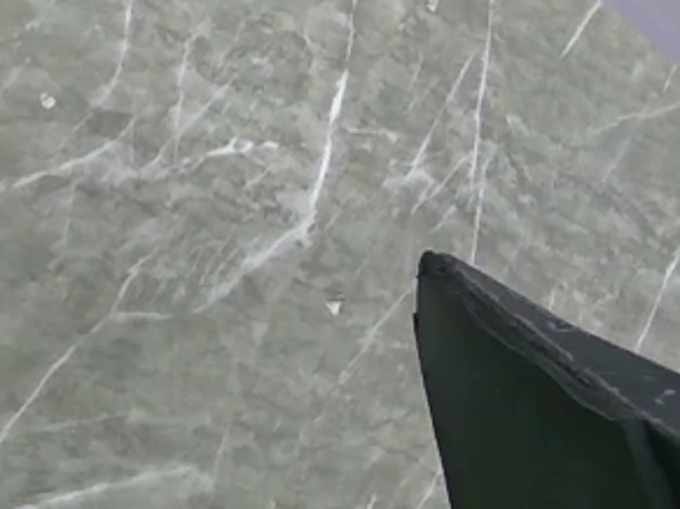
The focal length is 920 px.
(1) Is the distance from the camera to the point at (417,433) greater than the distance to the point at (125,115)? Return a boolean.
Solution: True
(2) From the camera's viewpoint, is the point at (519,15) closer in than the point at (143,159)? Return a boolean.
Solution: False
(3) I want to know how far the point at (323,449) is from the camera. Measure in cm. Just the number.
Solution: 45.9
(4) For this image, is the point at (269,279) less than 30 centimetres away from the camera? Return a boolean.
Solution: False
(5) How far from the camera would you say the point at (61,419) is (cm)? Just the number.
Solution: 38.2
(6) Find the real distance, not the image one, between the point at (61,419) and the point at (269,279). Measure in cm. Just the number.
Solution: 12.3
